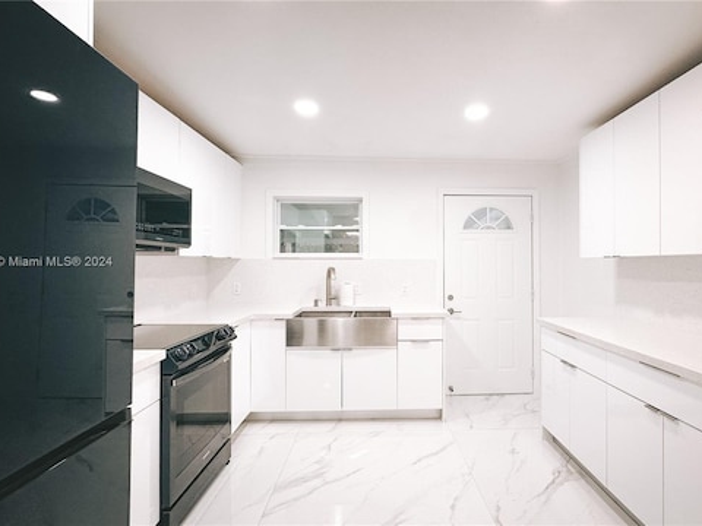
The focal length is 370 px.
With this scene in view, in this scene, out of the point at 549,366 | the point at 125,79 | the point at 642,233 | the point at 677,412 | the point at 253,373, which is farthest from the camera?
the point at 253,373

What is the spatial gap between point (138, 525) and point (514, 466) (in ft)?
6.61

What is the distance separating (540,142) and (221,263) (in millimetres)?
3084

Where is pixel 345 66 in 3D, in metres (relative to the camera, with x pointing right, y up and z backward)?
(-0.01, 1.01, -1.94)

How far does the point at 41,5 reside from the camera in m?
0.97

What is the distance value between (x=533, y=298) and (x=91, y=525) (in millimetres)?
3583

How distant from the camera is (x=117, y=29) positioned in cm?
177

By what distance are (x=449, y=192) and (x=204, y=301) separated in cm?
258

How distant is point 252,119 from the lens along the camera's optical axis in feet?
9.05

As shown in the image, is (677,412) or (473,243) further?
(473,243)

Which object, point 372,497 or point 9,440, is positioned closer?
point 9,440

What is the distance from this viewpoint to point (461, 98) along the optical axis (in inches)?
87.6

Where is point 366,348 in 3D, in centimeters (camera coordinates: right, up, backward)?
(15, -70, -309)

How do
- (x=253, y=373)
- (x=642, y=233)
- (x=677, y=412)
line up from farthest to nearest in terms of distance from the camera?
(x=253, y=373), (x=642, y=233), (x=677, y=412)

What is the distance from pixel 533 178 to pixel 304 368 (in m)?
2.82

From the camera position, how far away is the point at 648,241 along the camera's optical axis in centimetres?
189

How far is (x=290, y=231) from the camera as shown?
151 inches

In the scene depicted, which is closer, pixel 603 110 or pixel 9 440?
pixel 9 440

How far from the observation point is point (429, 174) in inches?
144

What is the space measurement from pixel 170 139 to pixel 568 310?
3.54 meters

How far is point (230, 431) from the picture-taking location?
2.58m

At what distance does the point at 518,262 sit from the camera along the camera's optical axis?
360 centimetres

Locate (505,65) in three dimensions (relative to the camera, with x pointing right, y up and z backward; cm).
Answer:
(79, 100, -182)
